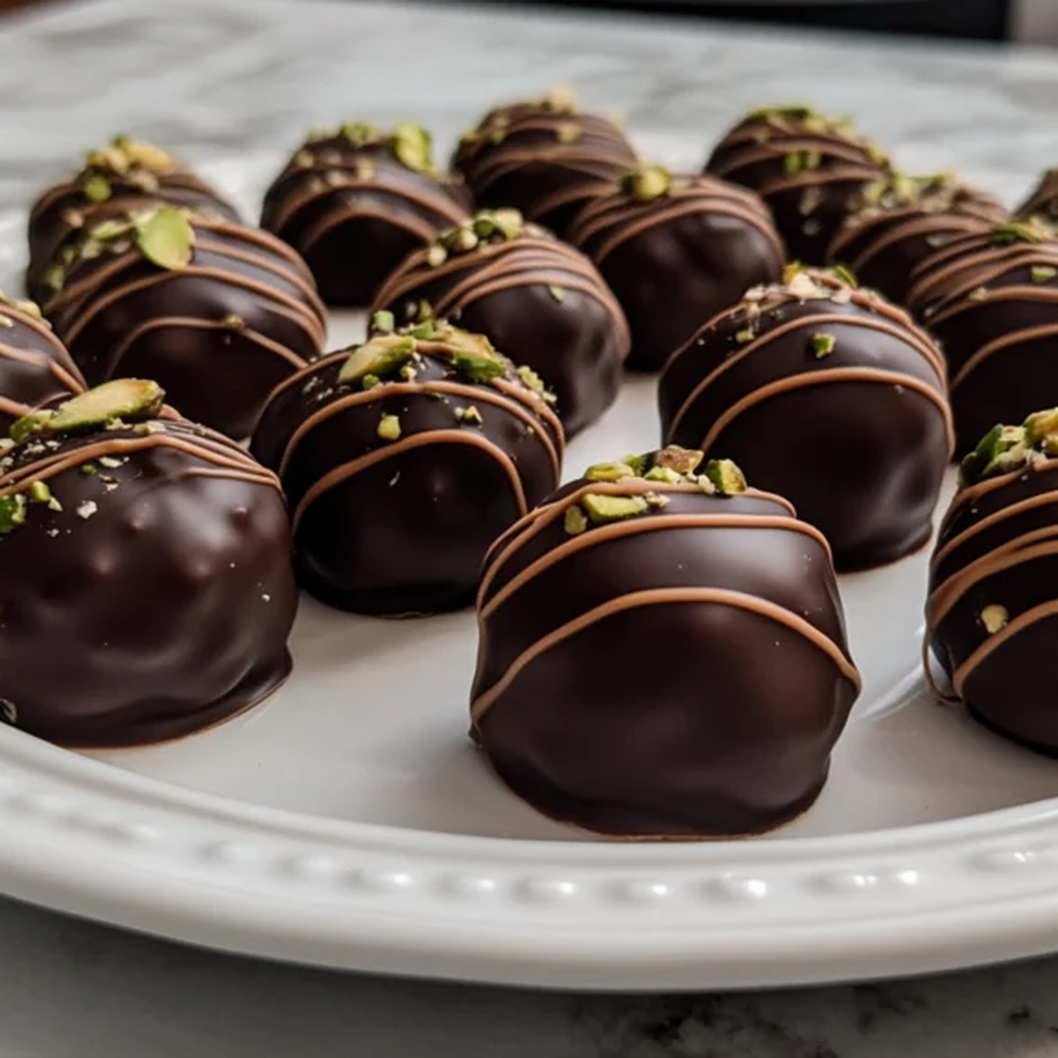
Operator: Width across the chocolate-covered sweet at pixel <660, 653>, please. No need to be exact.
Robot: 4 centimeters
